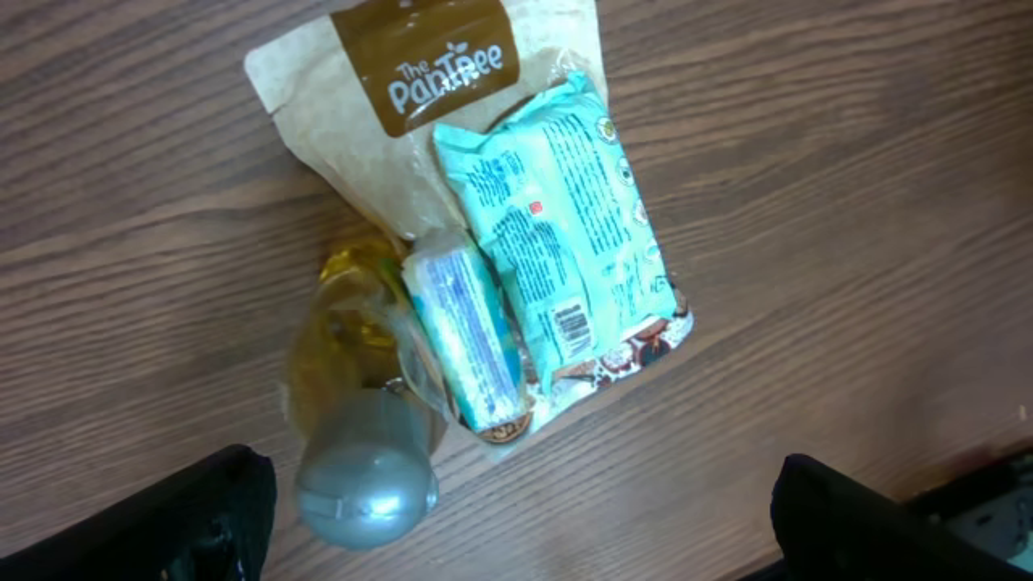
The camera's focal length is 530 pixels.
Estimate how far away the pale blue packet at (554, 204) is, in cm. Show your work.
Physical size ≈ 11.2 cm
Endpoints: (513, 115), (617, 340)
Apparent size = √((617 − 513)² + (340 − 115)²) = 248 px
Distance from the camera = focal length × physical size ÷ apparent size = 530 × 11.2 ÷ 248 = 23.9 cm
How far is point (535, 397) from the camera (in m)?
0.277
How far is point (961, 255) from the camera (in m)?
0.361
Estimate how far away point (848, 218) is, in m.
0.329
